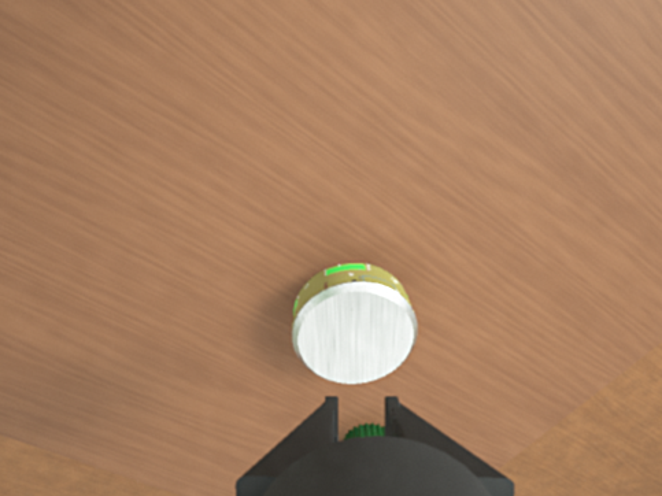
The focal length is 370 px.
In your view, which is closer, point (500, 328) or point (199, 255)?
point (199, 255)

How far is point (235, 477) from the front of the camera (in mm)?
355

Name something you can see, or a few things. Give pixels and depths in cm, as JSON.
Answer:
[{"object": "can", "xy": [352, 324], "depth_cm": 24.1}]

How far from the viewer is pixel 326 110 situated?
216mm

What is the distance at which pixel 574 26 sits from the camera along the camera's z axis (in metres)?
0.204

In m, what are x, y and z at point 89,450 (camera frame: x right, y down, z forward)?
(-0.214, 0.179, 0.329)

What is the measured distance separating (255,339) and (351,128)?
17.2 cm

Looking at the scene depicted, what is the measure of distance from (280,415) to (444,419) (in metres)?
0.148

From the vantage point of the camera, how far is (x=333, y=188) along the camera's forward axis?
0.237 meters

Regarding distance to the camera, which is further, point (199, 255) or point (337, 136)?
point (199, 255)

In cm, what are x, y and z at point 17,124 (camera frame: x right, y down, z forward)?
(-18.0, -7.1, 21.1)

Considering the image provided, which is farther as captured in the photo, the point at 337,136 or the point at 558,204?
the point at 558,204

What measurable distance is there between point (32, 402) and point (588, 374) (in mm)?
466

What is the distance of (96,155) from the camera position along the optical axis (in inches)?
8.69

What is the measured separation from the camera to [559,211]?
0.826 feet

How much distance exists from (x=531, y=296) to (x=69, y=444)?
40.7cm

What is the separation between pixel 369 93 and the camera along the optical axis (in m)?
0.213

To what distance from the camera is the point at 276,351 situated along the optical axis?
0.957ft
